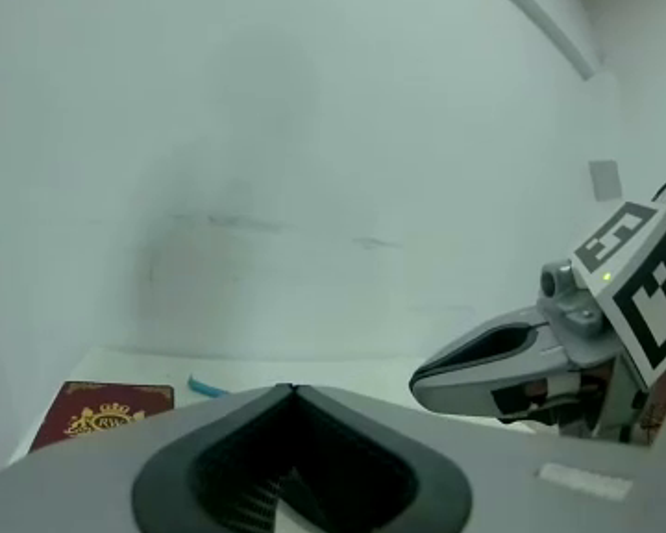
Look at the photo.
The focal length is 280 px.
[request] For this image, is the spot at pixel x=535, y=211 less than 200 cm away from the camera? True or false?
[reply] true
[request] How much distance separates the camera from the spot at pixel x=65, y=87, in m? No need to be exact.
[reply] approximately 0.31 m
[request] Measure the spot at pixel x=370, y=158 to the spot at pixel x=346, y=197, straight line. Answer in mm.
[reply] approximately 105 mm
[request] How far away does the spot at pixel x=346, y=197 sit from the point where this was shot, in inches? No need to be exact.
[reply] approximately 23 in
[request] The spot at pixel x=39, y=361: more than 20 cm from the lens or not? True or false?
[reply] true
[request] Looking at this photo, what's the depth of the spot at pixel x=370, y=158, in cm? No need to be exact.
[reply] approximately 58 cm
